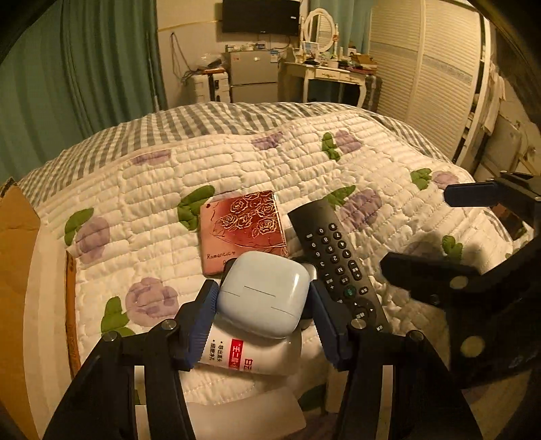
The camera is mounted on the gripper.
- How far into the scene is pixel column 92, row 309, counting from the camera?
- 12.3 centimeters
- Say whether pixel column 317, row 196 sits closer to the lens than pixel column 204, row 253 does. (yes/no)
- No
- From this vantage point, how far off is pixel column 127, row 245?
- 16.3 centimeters
